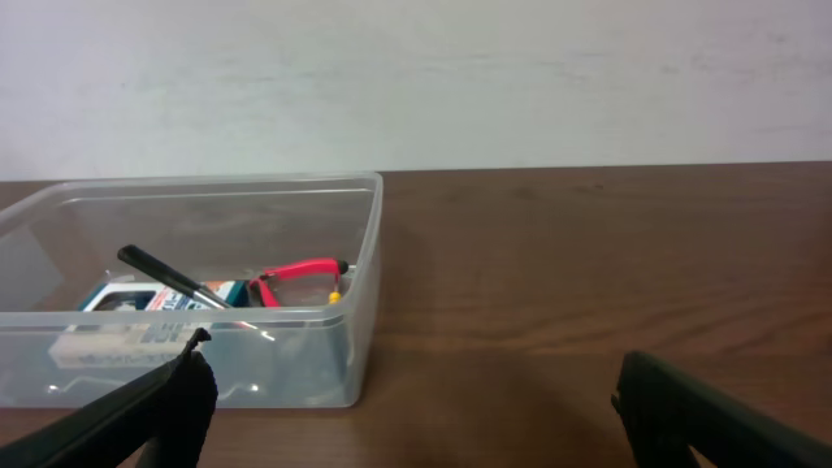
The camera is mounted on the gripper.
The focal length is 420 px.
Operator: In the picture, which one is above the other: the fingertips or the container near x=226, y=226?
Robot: the container near x=226, y=226
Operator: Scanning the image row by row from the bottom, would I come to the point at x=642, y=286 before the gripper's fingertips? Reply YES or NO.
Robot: NO
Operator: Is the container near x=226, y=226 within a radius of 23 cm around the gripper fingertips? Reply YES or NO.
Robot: NO
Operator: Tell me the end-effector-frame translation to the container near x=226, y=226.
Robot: left by 18.2 cm, down by 9.4 cm, forward by 30.1 cm
